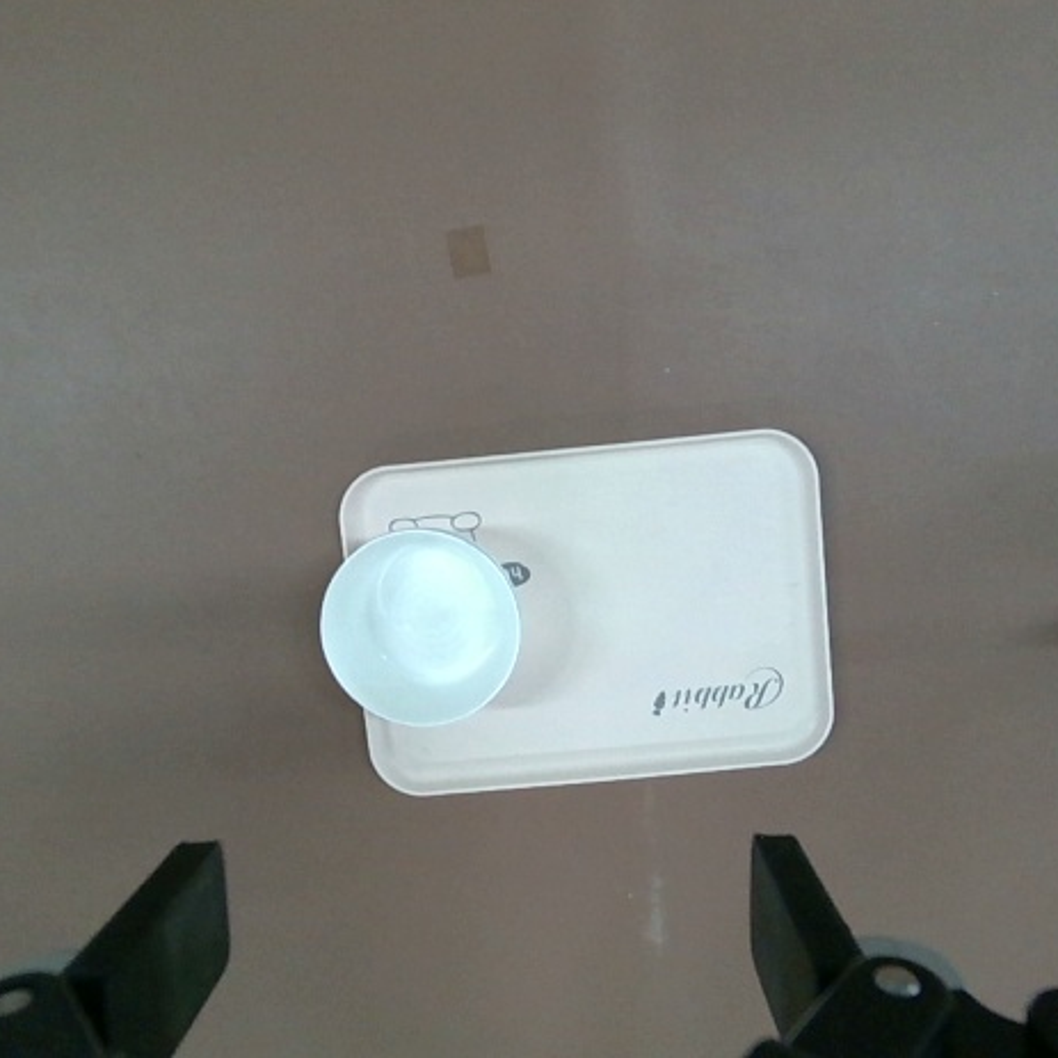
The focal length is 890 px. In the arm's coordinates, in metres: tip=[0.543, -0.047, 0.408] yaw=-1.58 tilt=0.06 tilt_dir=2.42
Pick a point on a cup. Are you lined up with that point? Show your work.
Cup: pixel (421, 618)
Spot straight below the gripper: (557, 531)
Gap right in the image ≈ -0.087 m
Gap up in the image ≈ -0.051 m
Image right, in the arm's axes = (cos(yaw), sin(yaw)) = (cos(-1.58), sin(-1.58)) = (-0.009, -1.000)
Image up, in the arm's axes = (-sin(yaw), cos(yaw)) = (1.000, -0.009)
Move = gap right × image right + gap up × image up = -0.087 × (-0.009, -1.000) + (-0.051) × (1.000, -0.009) = (-0.050, 0.087) m
New position = tip + move = (0.543, -0.047) + (-0.050, 0.087) = (0.493, 0.040) m
Length of the move = √((-0.050)² + 0.087²) = 0.100 m
Lined up (within 0.02 m)? 0.100 ≥ 0.02, so no
